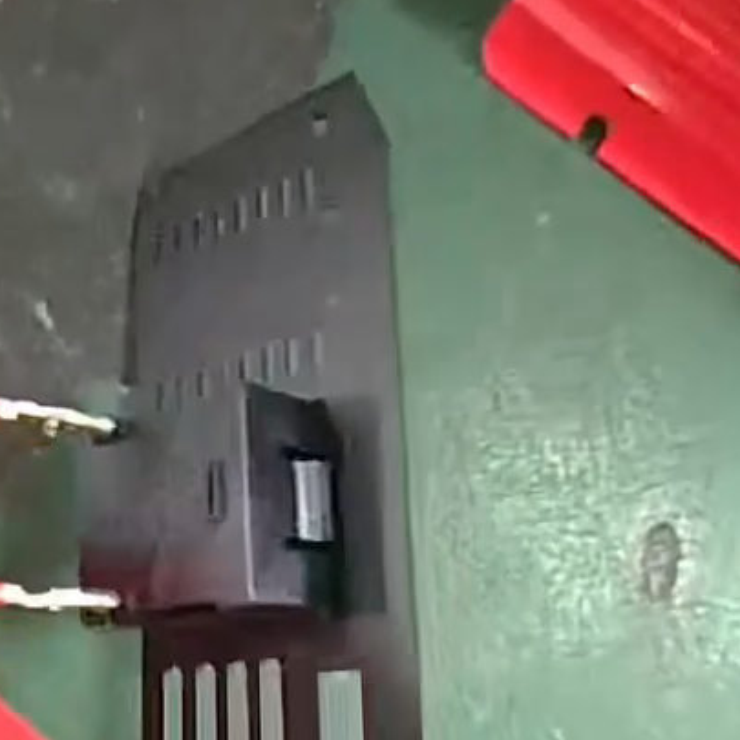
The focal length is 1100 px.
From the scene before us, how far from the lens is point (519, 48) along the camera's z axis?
24.0cm

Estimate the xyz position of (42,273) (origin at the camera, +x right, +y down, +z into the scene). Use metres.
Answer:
(-0.062, -0.018, 0.208)

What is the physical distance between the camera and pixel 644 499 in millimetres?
234

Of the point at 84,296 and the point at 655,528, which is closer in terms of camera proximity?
the point at 84,296

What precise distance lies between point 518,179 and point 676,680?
108 mm

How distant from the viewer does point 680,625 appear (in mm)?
231

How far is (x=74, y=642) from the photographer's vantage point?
0.652 feet

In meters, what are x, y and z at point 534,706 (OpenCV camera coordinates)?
(0.033, 0.068, 0.221)

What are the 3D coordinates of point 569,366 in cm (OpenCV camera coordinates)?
(4.1, 0.0, 23.8)

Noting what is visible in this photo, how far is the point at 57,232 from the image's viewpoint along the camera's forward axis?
210 mm

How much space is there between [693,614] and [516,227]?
0.088m

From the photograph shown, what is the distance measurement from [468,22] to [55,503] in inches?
5.08

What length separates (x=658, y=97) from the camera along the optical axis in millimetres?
241

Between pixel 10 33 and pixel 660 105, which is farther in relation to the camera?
pixel 660 105

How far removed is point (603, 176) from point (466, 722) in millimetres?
116

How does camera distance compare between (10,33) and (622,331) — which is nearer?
(10,33)

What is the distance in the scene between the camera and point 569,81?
0.794ft

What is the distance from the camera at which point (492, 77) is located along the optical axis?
239 millimetres

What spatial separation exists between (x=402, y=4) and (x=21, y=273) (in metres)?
0.096

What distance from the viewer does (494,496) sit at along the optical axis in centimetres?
22.8

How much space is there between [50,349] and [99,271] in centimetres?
1.8
